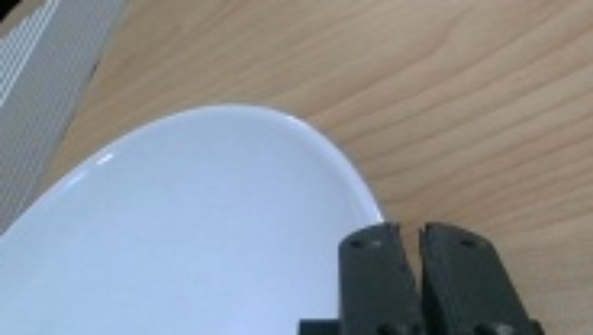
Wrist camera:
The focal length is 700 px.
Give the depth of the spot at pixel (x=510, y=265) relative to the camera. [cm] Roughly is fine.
15
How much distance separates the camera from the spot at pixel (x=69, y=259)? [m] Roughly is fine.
0.24
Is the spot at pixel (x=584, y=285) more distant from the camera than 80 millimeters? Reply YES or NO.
YES
